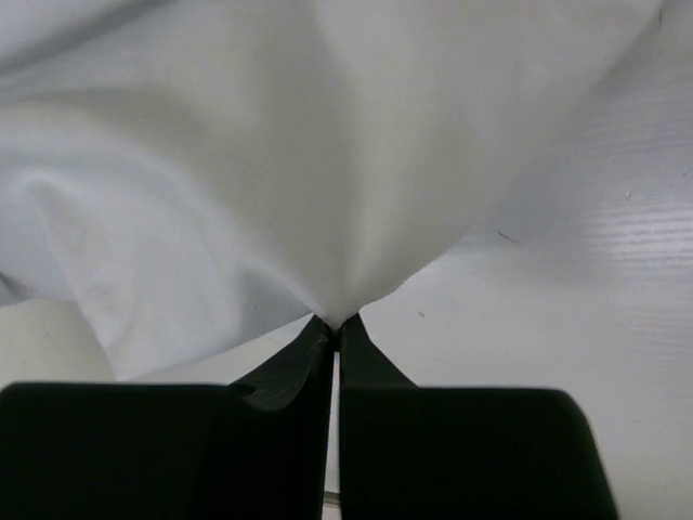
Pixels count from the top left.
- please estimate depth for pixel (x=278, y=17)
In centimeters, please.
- Roughly 18.5cm.
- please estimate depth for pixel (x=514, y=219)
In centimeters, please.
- Roughly 21.9cm.
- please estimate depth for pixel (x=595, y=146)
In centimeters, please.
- Roughly 19.3cm.
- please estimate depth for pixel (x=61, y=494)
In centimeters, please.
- Roughly 2.9cm.
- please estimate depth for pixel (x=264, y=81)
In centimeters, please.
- Roughly 19.2cm.
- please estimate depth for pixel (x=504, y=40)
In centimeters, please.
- Roughly 17.0cm.
